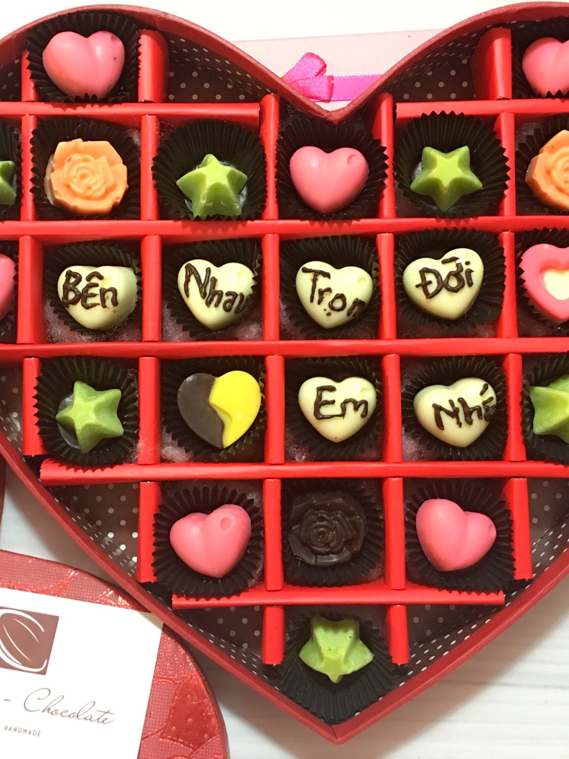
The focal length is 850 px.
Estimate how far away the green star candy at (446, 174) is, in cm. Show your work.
Endpoints: (410, 185), (482, 185)
Real span ≈ 2.5 cm
Span in the image = 482 - 410 = 72 px
Distance from the camera = focal length · real span / span in the image = 850 · 2.5 / 72 = 29.5 cm
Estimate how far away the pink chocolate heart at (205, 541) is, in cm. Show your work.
Endpoints: (169, 536), (250, 536)
Real span ≈ 2.7 cm
Span in the image = 250 - 169 = 81 px
Distance from the camera = focal length · real span / span in the image = 850 · 2.7 / 81 = 28.3 cm
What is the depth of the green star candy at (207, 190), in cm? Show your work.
Endpoints: (176, 181), (246, 181)
Real span ≈ 2.5 cm
Span in the image = 246 - 176 = 70 px
Distance from the camera = focal length · real span / span in the image = 850 · 2.5 / 70 = 30.4 cm
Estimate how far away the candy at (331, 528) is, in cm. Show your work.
Endpoints: (290, 528), (365, 528)
Real span ≈ 2.5 cm
Span in the image = 365 - 290 = 75 px
Distance from the camera = focal length · real span / span in the image = 850 · 2.5 / 75 = 28.3 cm
